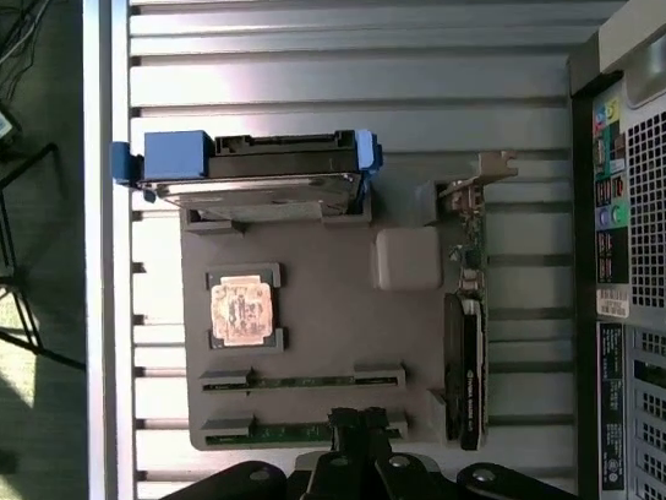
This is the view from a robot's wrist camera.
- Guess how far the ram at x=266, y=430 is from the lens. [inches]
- 13.5 inches
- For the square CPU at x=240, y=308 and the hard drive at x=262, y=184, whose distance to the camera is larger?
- the square CPU
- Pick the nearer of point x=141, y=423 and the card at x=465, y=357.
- the card at x=465, y=357
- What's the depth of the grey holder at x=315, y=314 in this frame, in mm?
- 353 millimetres
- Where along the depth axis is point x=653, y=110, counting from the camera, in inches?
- 11.1 inches
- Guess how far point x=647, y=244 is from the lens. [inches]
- 11.2 inches
